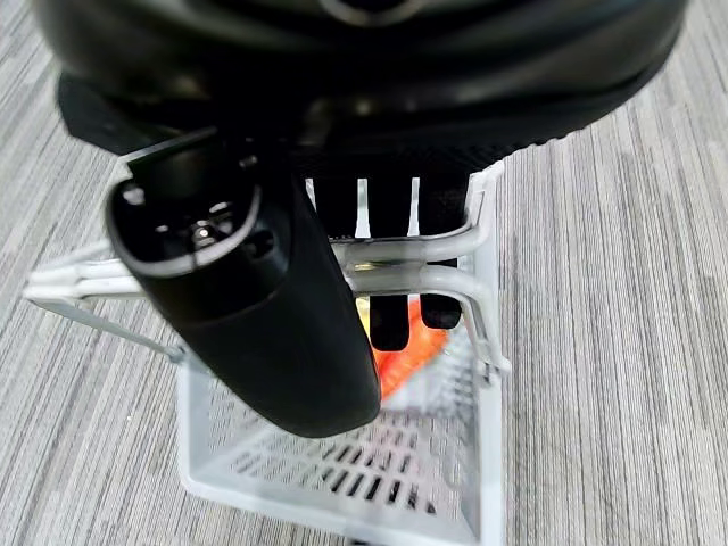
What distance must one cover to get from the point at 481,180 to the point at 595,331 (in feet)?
2.049

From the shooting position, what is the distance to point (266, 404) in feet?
0.233

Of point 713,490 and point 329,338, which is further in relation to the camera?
point 713,490

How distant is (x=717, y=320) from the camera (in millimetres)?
589

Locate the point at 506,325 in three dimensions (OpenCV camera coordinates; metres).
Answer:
(0.258, 0.078, 0.614)

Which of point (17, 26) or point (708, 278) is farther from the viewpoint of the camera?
point (17, 26)

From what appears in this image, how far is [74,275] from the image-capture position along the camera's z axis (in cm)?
17.2

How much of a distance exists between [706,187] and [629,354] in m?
0.401

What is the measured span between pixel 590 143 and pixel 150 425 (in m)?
1.025

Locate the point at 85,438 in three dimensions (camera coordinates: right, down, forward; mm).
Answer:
(-486, 275, 598)

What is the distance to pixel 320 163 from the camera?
65mm

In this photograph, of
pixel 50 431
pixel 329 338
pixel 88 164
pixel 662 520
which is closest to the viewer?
pixel 329 338

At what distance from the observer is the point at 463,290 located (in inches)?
4.25

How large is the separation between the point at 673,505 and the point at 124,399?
2.983 feet

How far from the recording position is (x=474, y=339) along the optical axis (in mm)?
155

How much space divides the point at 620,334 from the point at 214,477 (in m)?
0.653

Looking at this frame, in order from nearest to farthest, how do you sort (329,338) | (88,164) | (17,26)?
(329,338) < (88,164) < (17,26)

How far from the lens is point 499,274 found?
2.130 feet

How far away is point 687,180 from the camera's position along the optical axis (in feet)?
2.247

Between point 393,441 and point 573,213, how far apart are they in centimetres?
57.9

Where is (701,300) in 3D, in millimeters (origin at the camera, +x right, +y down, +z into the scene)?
(600, 34, 602)

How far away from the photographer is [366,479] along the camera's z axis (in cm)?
31.5

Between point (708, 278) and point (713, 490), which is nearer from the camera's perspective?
point (713, 490)
